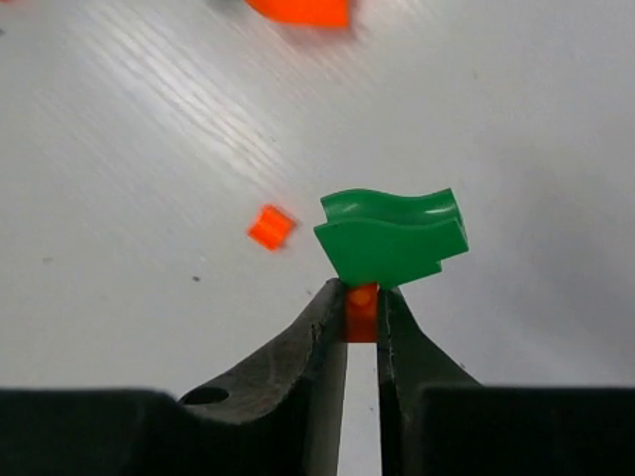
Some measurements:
Input: How much distance separates the camera from pixel <284, 10>?
Output: Looks like 22.7 centimeters.
Input: Which of pixel <199, 88> or pixel <529, 398> is the shorter distance from the camera?
Output: Going with pixel <529, 398>.
Input: I'd like to know the distance between pixel <214, 325> and pixel <284, 10>.
Output: Best guess: 15.5 centimeters.
Input: Pixel <255, 231> nearer to the lens than pixel <294, 364>? Write 1 for yes and 0 for no.
Output: 0
Input: What's the distance from my viewpoint to pixel <250, 352>?
Output: Pixel <250, 352> sits about 28.9 centimeters away.
Input: Camera distance of pixel <214, 325>?
Output: 29.0 centimeters from the camera.
